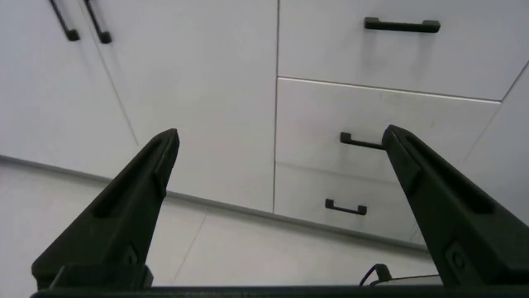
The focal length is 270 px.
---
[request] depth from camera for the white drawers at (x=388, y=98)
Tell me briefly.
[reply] 48.3cm, roughly.
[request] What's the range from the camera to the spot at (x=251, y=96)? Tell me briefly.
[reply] 54.9cm from the camera.
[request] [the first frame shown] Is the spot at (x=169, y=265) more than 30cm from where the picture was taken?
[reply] yes
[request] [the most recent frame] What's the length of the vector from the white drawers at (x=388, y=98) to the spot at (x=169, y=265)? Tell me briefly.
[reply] Looks like 71.7cm.
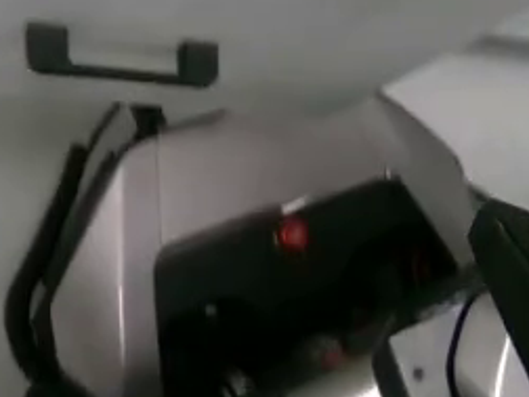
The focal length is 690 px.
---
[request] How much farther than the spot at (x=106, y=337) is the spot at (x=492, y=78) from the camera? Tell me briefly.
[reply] Around 49.6cm, I think.
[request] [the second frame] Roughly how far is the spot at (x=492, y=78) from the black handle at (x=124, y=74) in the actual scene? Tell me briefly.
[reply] Looks like 77.3cm.
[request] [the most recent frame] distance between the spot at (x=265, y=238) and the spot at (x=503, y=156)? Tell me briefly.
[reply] Roughly 55.9cm in a straight line.
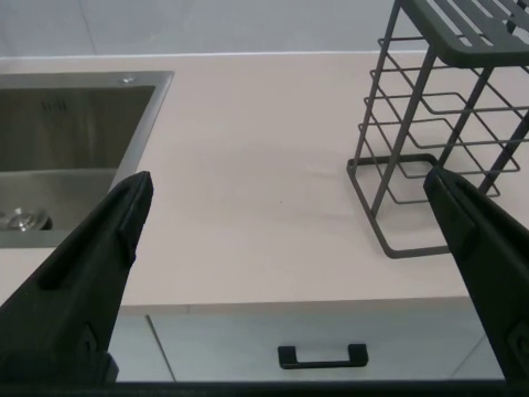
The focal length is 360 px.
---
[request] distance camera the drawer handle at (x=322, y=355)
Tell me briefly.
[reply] Somewhere near 41.5cm.
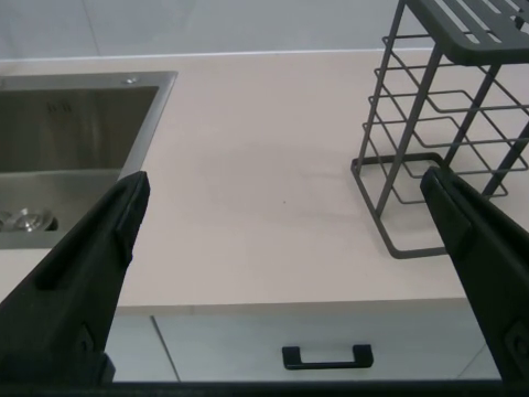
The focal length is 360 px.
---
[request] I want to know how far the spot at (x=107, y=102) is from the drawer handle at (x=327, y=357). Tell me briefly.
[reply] Straight line: 54.7cm.
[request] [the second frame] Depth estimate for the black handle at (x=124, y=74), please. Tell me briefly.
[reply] 38.0cm or so.
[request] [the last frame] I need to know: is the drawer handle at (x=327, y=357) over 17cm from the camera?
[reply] yes
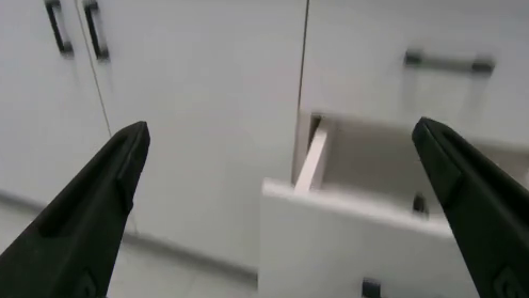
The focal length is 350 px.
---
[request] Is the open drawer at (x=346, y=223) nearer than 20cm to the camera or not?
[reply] no
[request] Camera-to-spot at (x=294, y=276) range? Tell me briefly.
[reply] I'd say 44.5cm.
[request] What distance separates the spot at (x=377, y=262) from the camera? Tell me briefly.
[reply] 39.0cm.
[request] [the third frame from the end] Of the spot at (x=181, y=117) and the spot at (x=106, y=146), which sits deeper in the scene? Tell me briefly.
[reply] It's the spot at (x=106, y=146).
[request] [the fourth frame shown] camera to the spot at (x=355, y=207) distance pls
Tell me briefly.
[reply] Somewhere near 40.3cm.
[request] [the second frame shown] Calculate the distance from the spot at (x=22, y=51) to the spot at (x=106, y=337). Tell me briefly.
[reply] 25.9cm or so.
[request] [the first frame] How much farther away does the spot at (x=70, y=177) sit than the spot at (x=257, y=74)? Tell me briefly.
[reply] The spot at (x=70, y=177) sits 44.7cm further back.
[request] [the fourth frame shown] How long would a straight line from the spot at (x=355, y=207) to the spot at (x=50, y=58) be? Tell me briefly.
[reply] The distance is about 69.8cm.
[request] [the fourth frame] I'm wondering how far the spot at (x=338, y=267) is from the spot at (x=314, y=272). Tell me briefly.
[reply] Around 2.4cm.
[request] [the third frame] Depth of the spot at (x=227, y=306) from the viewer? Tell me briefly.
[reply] Estimated at 31.7cm.
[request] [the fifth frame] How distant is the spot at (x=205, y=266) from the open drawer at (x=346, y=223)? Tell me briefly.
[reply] My estimate is 60.6cm.
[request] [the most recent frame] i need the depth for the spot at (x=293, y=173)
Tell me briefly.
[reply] Somewhere near 61.4cm.
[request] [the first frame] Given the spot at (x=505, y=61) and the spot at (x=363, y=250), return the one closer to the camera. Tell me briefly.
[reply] The spot at (x=505, y=61).
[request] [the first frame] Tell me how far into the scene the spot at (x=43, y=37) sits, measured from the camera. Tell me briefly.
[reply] Somewhere near 57.9cm.
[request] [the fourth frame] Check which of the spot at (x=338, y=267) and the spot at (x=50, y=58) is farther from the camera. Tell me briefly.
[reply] The spot at (x=50, y=58), by depth.
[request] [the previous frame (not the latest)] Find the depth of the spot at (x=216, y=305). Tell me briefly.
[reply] Roughly 31.4cm.
